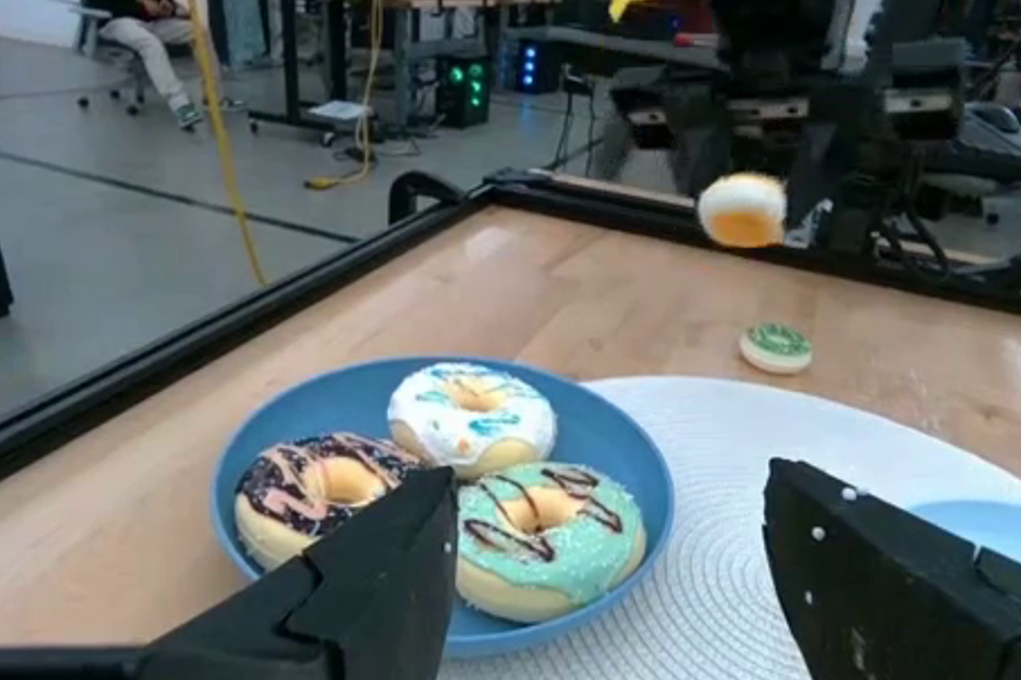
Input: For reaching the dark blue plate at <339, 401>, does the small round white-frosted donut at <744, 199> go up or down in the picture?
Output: Down.
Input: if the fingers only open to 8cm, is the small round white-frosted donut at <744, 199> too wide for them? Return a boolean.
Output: False
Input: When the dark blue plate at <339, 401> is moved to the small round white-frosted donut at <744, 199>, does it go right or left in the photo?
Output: Right.
